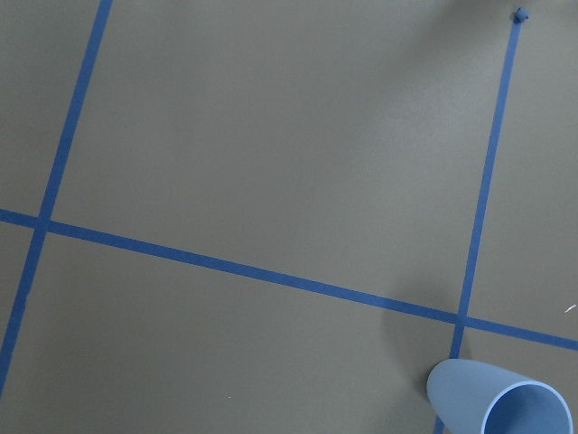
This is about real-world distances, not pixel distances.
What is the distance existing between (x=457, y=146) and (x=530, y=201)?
99 mm

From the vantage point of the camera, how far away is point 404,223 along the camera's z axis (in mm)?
414

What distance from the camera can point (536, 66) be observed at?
446 mm

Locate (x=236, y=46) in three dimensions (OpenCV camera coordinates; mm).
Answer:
(-50, -163, 395)

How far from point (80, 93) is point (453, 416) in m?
0.425

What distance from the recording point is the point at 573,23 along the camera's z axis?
1.498 feet

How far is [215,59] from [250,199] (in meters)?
0.135

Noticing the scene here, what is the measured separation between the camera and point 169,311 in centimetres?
37.5

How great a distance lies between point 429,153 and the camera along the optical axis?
0.422 meters

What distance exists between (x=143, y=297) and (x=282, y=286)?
0.409 ft

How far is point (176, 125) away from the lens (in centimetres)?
38.3

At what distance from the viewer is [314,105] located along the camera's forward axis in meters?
0.405

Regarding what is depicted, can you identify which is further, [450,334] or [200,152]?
[450,334]

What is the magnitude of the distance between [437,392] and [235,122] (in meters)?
0.310

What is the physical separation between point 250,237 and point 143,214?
98mm

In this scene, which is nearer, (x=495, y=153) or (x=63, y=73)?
(x=63, y=73)

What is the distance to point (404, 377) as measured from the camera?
0.407 m

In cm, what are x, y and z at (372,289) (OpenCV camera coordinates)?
(8.0, 6.8, 40.6)

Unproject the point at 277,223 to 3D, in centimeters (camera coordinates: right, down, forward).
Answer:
(-1.1, 0.4, 39.4)

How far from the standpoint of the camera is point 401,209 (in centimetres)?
41.4

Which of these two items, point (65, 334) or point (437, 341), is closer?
point (65, 334)
